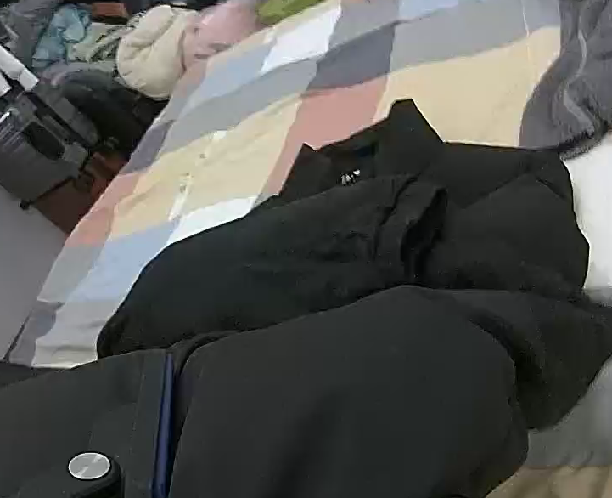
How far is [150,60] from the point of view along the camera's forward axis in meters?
1.935

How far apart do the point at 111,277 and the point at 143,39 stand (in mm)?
1404

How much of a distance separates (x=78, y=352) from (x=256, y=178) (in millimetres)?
417

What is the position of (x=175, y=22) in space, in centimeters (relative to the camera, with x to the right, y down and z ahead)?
(-49.1, -90.9, 189.6)

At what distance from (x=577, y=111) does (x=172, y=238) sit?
2.139 ft

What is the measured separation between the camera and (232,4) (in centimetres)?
187.4

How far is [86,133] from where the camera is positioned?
1.977m

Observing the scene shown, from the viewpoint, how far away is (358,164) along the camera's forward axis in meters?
0.633

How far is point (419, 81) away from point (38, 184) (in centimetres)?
190.1

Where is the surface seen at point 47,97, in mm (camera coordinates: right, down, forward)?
(-1021, -618, 1841)

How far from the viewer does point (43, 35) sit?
1.941 meters

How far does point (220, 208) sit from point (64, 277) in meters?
0.426

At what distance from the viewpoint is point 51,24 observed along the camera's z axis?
6.312 feet

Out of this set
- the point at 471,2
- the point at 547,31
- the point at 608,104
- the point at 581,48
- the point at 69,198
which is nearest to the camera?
the point at 608,104

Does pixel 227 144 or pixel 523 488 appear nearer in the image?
pixel 523 488

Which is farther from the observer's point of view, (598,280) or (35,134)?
(35,134)

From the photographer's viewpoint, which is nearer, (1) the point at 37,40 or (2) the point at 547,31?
(2) the point at 547,31

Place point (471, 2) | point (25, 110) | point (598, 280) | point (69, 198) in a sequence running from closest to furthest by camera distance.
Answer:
point (598, 280), point (471, 2), point (25, 110), point (69, 198)

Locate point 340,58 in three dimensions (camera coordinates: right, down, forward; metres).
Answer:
(0.075, -0.346, 0.917)

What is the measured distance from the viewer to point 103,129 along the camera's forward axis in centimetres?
204.4

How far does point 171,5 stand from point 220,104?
1112mm

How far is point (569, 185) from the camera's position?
0.429 m

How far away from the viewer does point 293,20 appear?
1.156m
